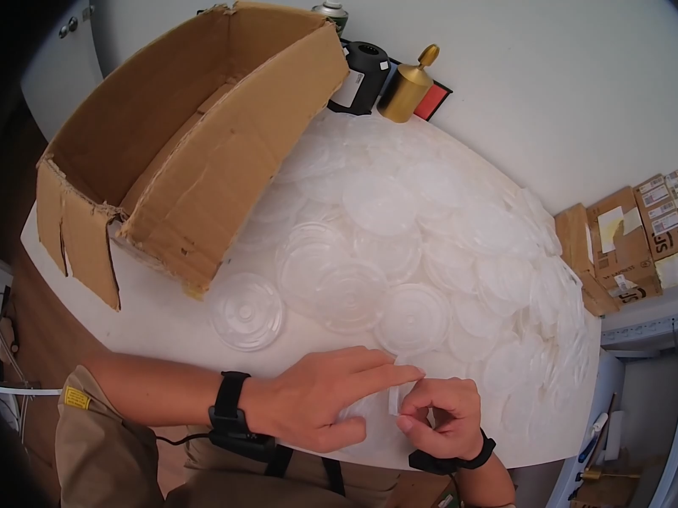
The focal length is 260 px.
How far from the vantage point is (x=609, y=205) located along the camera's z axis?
348mm

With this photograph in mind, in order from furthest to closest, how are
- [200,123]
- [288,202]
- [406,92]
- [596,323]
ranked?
[596,323] → [406,92] → [288,202] → [200,123]

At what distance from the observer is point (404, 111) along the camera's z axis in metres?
0.424

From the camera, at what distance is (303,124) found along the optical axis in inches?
9.54

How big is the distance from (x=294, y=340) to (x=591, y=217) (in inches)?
26.65

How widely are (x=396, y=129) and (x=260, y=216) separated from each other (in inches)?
10.51

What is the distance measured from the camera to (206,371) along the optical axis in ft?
0.685

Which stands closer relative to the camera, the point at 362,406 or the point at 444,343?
the point at 362,406

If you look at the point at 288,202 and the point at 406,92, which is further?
the point at 406,92

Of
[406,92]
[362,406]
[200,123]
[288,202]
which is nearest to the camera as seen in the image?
[200,123]

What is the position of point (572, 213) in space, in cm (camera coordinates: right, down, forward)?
(56.1, -11.1, 44.1)

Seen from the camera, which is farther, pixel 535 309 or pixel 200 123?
pixel 535 309

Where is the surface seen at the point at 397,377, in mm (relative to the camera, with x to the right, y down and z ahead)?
(48, 106, 202)

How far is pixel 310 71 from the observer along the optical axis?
0.228 m

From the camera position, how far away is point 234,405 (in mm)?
191

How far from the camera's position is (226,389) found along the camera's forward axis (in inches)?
8.21

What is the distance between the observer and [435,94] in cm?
41.2

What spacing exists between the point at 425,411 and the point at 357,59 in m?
0.474

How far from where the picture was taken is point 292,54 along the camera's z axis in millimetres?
197

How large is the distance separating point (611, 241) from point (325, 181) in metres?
0.584

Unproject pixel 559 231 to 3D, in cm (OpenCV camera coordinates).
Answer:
(52.9, -6.5, 46.6)

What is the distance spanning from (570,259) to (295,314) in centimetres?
56.6

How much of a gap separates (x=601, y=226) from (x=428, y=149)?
449 millimetres
